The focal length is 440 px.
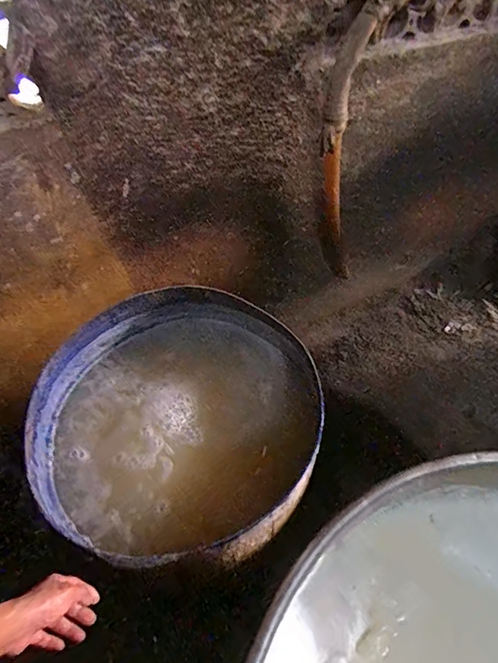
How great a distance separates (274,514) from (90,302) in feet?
2.412

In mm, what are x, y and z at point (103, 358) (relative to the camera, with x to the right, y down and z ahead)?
(-345, 61, 1070)

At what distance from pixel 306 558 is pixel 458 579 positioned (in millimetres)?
292

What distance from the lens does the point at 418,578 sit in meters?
0.680

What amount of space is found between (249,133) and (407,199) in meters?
0.780

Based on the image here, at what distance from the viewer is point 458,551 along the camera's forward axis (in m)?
0.703

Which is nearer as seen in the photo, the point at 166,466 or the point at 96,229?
the point at 166,466

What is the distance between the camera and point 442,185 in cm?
158.4

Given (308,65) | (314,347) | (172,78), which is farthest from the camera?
(314,347)

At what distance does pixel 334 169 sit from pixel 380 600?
3.040 feet

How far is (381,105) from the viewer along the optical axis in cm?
115.1

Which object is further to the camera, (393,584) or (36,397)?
(36,397)

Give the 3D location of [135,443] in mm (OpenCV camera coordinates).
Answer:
(-229, 227, 922)

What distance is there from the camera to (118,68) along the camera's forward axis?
31.92 inches

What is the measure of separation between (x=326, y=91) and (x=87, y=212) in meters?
0.638

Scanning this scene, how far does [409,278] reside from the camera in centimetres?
177.2

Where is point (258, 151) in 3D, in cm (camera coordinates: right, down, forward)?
(2.4, -44.7, 106.8)

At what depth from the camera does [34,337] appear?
1.145 m

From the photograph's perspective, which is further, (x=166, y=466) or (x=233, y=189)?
(x=233, y=189)

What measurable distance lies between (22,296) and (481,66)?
144.4 cm

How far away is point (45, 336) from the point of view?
3.814ft

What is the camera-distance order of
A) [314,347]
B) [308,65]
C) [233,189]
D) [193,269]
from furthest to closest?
[314,347] > [193,269] > [233,189] > [308,65]

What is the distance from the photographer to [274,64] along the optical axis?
0.935 m
